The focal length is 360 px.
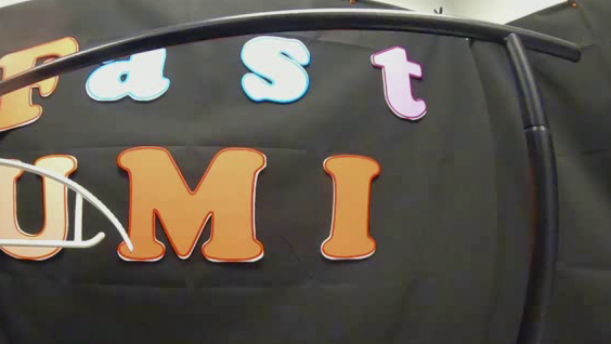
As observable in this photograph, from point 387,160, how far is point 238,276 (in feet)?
1.773

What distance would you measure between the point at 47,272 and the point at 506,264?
1.452 meters

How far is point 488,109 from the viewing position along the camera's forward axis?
1.130 m

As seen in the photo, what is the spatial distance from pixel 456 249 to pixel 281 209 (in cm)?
57.4

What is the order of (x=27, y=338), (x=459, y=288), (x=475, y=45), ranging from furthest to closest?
(x=475, y=45)
(x=459, y=288)
(x=27, y=338)

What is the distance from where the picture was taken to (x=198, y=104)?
86.8 cm

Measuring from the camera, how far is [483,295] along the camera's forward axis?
100.2cm

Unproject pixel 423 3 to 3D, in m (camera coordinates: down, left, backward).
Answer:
(-0.783, -0.506, -1.186)

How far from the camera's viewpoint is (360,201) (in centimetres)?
92.4

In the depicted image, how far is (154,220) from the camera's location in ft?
2.570

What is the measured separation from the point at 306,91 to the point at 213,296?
26.28 inches

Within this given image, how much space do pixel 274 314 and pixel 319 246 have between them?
0.768 feet

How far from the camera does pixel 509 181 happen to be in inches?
42.62

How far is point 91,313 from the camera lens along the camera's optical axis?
0.703 metres

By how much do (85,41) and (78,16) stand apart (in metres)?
0.140

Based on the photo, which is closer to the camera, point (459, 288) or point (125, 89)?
point (125, 89)

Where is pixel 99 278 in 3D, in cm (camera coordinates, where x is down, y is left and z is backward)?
(29.6, 52.1, -72.5)

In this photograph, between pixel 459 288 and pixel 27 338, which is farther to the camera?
pixel 459 288

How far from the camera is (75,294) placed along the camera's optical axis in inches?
27.58

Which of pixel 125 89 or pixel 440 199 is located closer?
pixel 125 89

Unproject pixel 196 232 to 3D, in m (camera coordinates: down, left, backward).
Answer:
(0.164, 0.265, -0.803)

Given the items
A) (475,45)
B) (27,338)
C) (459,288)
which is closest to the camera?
(27,338)

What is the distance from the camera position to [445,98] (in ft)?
3.490
